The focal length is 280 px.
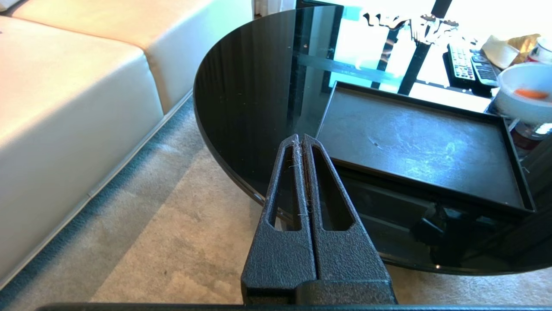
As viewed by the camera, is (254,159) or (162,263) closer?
(254,159)

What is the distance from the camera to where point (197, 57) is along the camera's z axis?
1.090 meters

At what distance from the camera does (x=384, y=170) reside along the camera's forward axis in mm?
485

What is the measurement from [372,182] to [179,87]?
83.3 centimetres

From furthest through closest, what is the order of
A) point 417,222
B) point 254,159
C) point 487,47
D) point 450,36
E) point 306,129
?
point 450,36
point 487,47
point 306,129
point 254,159
point 417,222

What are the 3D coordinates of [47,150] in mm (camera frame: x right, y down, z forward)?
(-506, -29, 623)

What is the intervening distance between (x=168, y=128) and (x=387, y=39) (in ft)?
2.889

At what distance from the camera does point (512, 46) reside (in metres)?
0.734

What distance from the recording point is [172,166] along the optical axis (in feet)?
3.419

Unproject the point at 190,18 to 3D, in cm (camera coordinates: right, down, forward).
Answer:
(-29.7, -50.8, 98.4)

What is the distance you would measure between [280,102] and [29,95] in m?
0.565

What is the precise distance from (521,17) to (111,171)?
2377 millimetres

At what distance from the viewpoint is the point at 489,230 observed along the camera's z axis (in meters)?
0.419

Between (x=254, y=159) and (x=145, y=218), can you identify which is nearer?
(x=254, y=159)

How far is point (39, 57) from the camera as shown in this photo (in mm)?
745

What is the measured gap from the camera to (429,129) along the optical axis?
0.559 m

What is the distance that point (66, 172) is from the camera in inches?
27.03

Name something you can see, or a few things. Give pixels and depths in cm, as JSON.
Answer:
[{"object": "carpet", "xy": [173, 242], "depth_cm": 84.9}]
